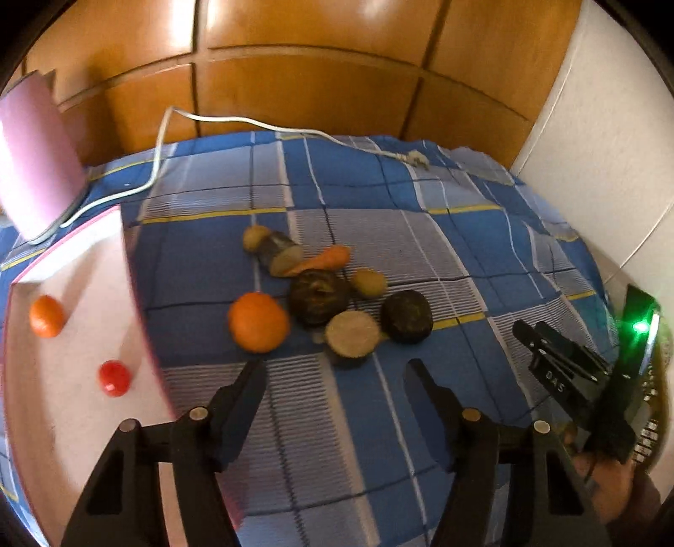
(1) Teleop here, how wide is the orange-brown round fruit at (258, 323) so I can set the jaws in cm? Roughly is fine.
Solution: 4
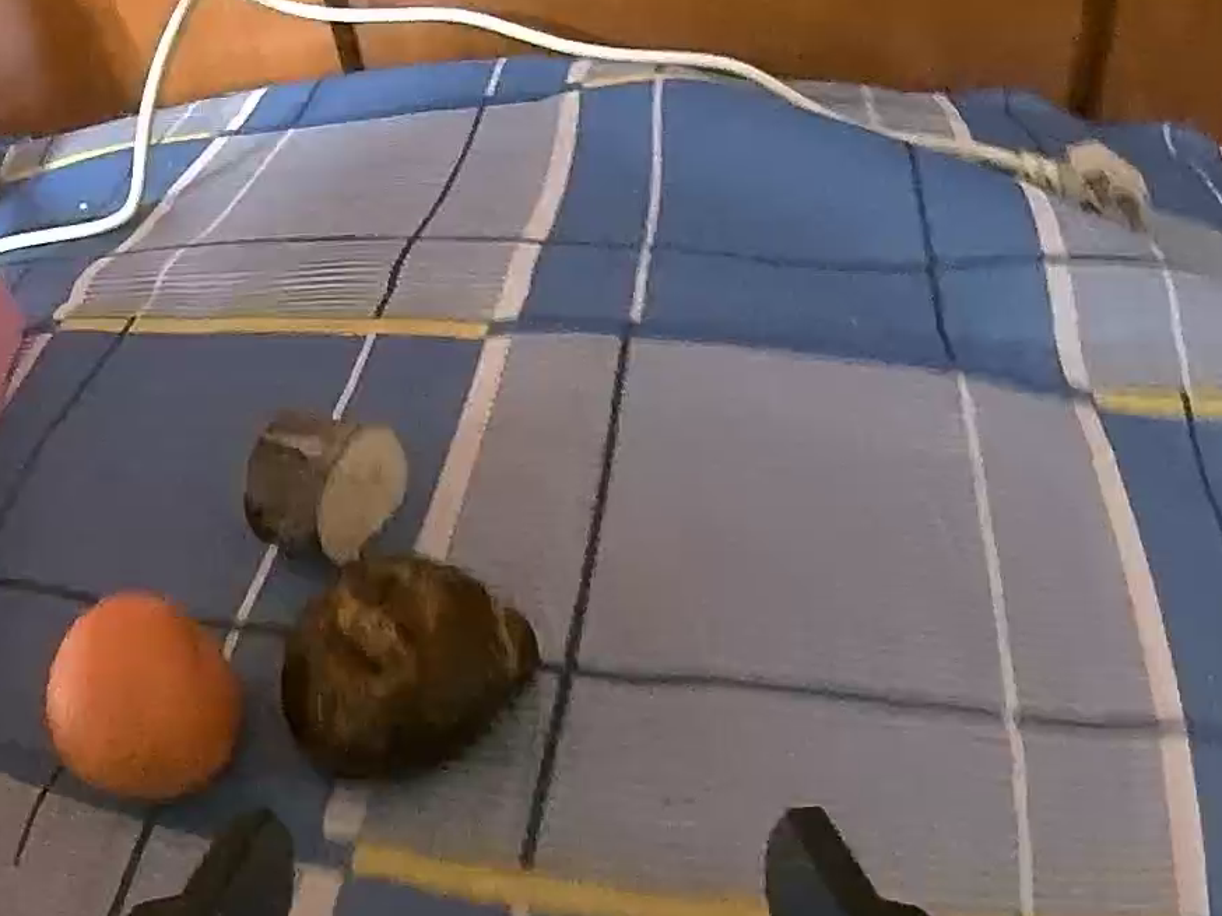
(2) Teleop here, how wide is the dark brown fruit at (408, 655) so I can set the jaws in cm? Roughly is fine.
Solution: 4
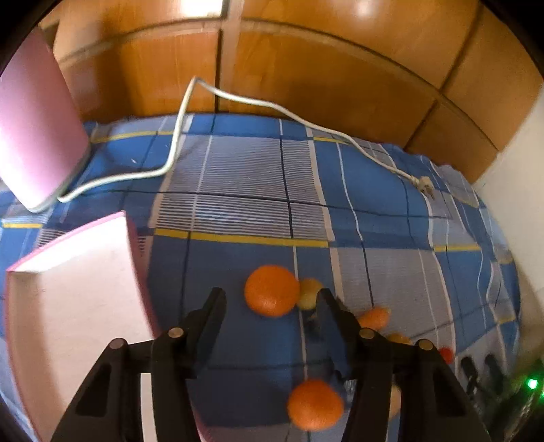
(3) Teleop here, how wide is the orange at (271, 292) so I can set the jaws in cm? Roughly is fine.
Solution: 4
